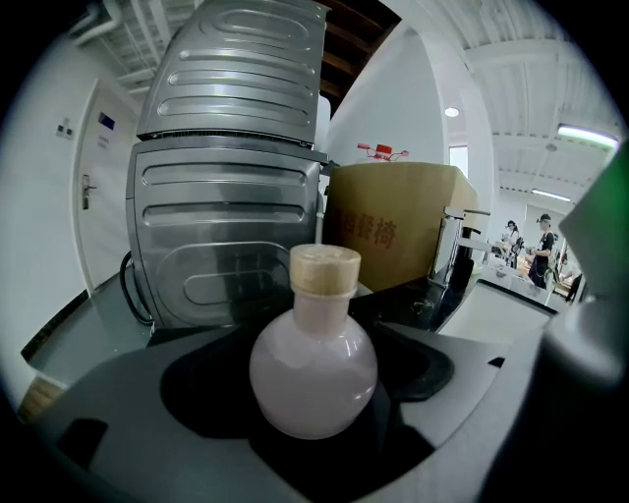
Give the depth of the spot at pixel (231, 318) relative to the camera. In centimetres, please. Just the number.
38.5
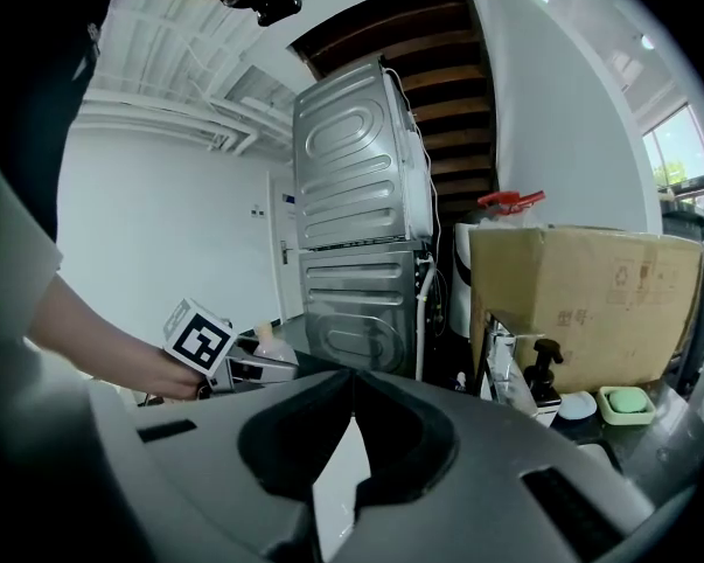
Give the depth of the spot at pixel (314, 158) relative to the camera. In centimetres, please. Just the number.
63.7
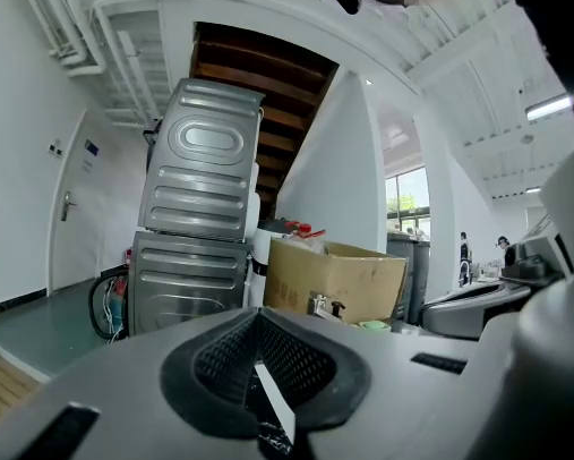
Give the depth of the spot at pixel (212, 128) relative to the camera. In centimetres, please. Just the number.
68.2
